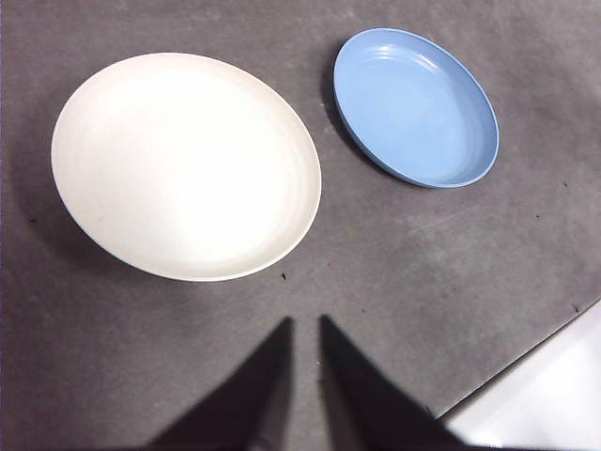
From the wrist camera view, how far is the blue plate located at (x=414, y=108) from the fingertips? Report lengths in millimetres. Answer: The blue plate located at (x=414, y=108) lies roughly 412 mm from the fingertips.
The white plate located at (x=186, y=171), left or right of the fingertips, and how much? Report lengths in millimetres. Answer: The lateral shift required before the jaws line up with the white plate located at (x=186, y=171) is 100 mm left.
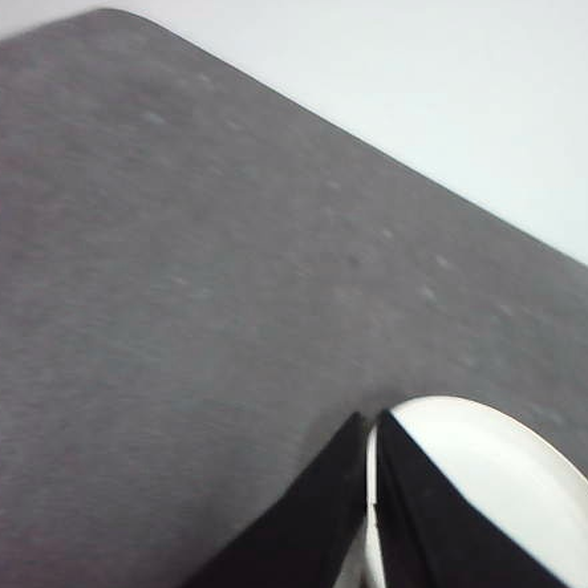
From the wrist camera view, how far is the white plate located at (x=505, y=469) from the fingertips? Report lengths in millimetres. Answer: The white plate lies roughly 310 mm from the fingertips.
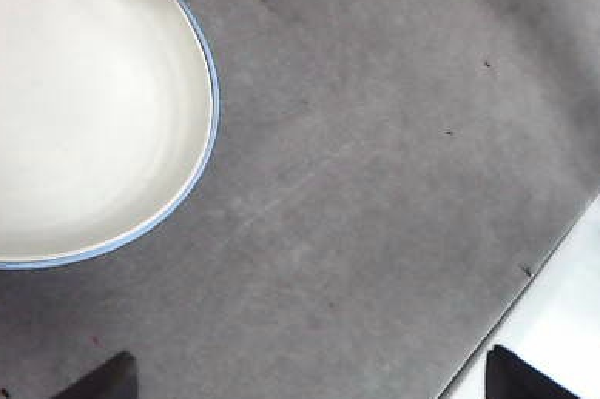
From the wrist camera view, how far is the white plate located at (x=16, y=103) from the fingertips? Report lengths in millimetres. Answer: The white plate lies roughly 250 mm from the fingertips.
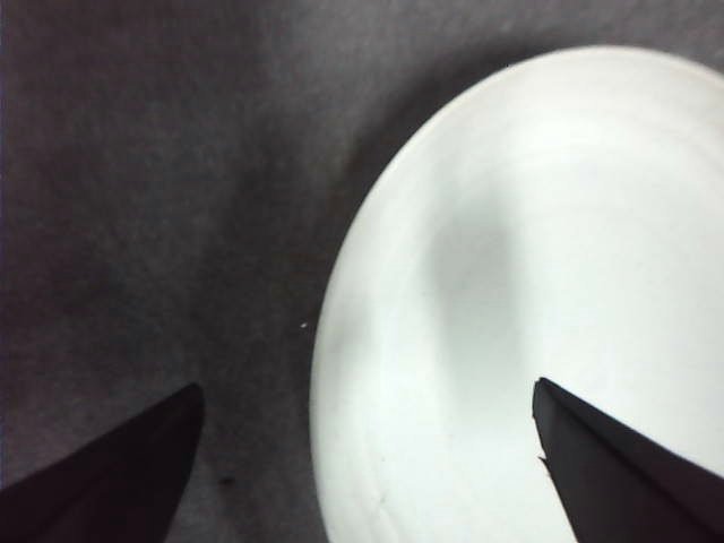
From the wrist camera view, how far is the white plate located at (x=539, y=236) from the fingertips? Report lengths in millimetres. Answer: The white plate lies roughly 84 mm from the fingertips.
